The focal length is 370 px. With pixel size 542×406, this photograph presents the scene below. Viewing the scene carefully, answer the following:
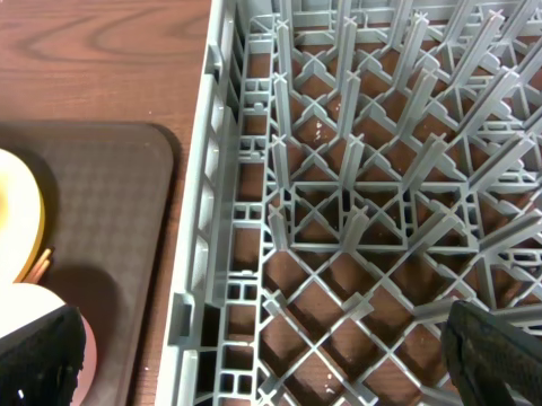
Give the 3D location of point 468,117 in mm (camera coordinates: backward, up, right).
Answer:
(-312, 72, 165)

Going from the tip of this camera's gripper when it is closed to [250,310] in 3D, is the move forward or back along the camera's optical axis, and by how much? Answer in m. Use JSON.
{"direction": "forward", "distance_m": 0.197}

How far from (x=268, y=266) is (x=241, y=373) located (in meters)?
0.084

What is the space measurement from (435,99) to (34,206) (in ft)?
1.241

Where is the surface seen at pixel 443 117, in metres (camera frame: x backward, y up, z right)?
(-0.330, 0.076, 0.153)

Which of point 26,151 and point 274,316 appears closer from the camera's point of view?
point 274,316

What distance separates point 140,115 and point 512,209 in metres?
0.353

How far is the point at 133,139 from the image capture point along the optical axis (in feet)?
1.208

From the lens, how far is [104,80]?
40.3 centimetres

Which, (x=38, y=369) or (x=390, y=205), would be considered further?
(x=390, y=205)

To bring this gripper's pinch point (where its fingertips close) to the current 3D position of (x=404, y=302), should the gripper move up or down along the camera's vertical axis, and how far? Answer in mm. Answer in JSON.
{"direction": "down", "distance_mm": 41}

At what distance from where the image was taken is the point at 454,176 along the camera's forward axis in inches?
12.15

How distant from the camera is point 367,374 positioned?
26.6 centimetres

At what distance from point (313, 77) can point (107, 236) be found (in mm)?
252

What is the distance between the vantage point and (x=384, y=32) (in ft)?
1.214

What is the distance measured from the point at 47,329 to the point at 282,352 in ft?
0.751

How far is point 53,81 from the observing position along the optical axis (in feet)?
1.344

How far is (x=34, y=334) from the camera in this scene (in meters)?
0.074

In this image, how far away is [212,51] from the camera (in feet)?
0.919

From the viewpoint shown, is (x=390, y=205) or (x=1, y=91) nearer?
(x=390, y=205)

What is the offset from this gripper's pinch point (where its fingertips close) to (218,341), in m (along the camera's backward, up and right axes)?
(-0.183, -0.071, -0.036)

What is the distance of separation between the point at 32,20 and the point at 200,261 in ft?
1.403

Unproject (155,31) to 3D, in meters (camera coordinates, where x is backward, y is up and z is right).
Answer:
(-0.423, 0.203, -0.136)

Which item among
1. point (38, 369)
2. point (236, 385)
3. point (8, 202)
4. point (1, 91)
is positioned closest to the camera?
point (38, 369)

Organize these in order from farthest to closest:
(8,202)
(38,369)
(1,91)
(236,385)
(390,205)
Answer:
(1,91), (8,202), (390,205), (236,385), (38,369)

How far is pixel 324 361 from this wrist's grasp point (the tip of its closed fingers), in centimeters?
19.7

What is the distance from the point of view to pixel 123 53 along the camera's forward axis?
0.416m
